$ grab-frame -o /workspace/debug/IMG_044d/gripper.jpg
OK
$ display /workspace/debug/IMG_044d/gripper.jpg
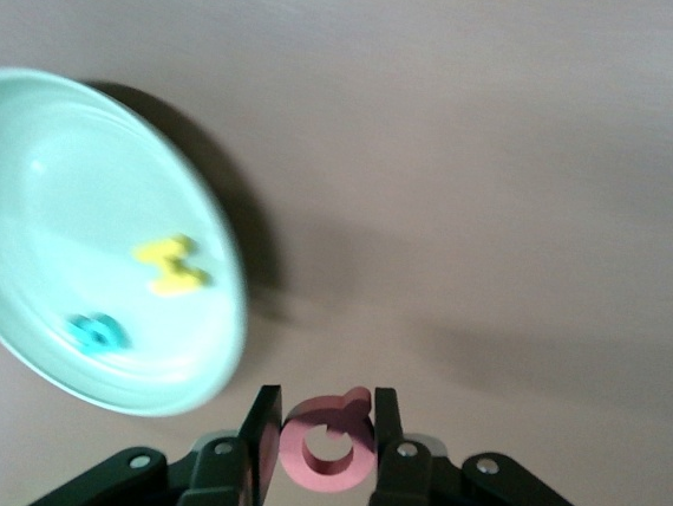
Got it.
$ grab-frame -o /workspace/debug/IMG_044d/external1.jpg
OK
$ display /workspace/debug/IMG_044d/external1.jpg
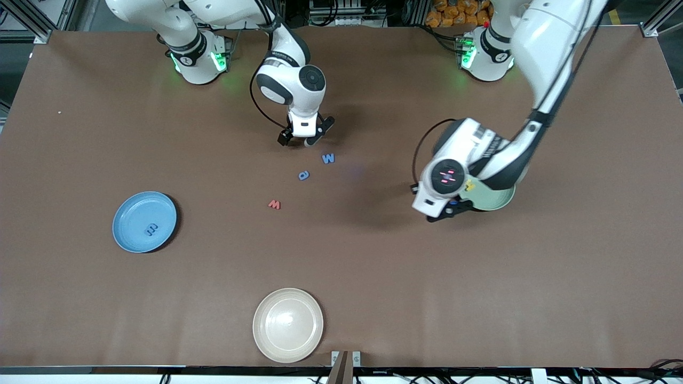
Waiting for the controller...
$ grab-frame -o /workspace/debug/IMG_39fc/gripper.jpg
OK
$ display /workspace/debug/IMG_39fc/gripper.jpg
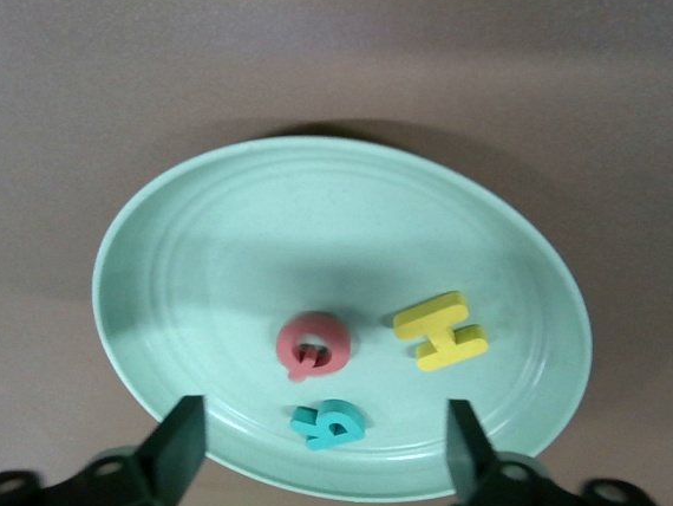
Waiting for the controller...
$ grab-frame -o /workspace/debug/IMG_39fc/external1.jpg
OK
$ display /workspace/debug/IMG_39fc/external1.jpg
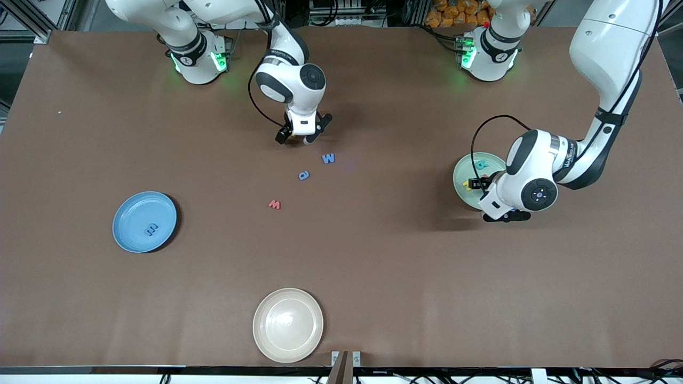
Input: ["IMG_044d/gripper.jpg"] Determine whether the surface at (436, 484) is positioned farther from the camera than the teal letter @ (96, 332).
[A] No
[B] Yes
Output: A
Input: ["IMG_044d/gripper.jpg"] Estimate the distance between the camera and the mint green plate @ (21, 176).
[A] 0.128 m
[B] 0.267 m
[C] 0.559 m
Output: B
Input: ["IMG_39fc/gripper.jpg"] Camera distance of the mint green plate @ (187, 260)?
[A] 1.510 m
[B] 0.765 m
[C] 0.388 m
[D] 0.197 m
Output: D
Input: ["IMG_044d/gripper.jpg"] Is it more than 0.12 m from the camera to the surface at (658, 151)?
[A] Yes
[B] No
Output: A
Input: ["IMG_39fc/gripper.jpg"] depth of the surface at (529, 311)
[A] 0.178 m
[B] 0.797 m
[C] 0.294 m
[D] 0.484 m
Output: A
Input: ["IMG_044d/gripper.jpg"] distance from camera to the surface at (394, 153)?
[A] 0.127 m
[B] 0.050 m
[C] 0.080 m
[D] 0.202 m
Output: D
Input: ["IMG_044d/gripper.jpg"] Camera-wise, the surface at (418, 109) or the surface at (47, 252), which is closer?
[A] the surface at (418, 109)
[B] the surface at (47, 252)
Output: A
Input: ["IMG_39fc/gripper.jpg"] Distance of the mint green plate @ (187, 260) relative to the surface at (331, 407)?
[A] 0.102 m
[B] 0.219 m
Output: A
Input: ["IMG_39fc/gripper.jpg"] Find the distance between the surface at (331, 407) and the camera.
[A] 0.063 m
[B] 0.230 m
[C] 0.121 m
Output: B
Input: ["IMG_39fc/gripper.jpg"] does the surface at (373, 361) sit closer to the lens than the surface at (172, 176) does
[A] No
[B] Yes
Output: A
